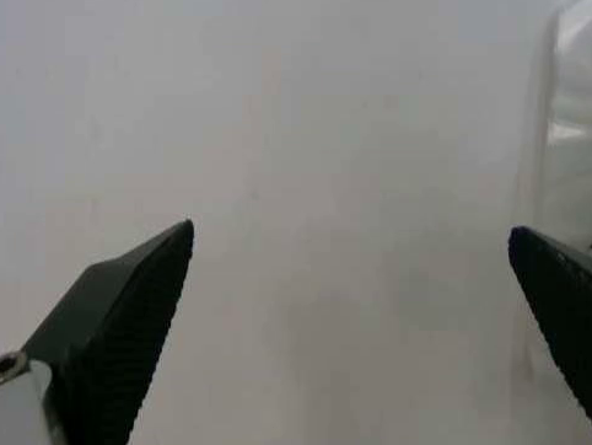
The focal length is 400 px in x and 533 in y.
(1) Which is farther away in this picture, the wall at (351,320) or pixel (296,53)? Tell me briefly.
Solution: That would be the wall at (351,320).
(2) Distance from the wall at (351,320) to pixel (431,318)? Tell me briefly.
Solution: About 97 mm apart.
(3) From where this photo was taken, how far away is pixel (267,287)? Tell me briefly.
Solution: About 464 mm from the camera.
(4) Find the depth of pixel (48,21). Tell me briefly.
Solution: The depth is 400 mm.
(5) Need depth of pixel (516,339) from the camera. Tell me briefly.
Solution: Somewhere near 474 mm.
(6) Along the viewing direction, how far away is pixel (569,421)? Tell me briefly.
Solution: The depth is 514 mm.
(7) Pixel (280,428) is how far from the camera? Tell me briefly.
Solution: About 518 mm.
(8) What depth does the camera see pixel (431,318) at? Tell me briefly.
Solution: It's 470 mm away.
